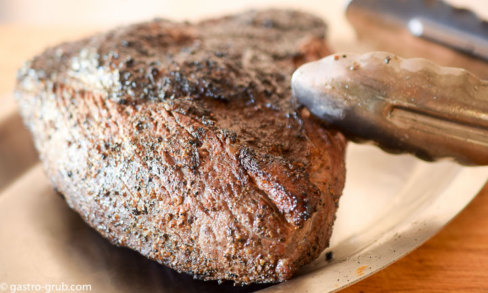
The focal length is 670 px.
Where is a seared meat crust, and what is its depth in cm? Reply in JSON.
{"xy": [192, 143], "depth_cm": 27.9}
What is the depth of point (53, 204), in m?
0.348
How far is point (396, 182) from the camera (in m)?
0.371
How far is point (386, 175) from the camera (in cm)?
37.7
